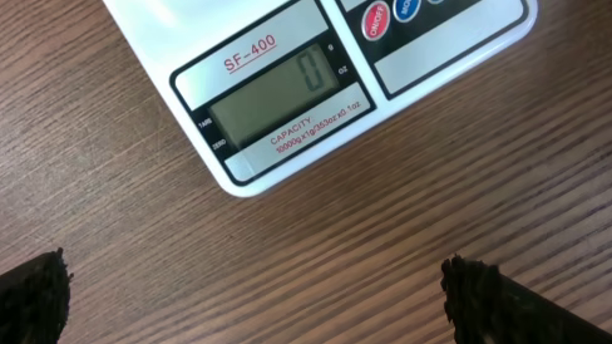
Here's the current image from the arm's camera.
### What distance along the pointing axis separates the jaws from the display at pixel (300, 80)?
8.7 centimeters

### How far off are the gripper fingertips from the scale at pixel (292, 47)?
9.6 centimeters

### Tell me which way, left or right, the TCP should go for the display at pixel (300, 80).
right

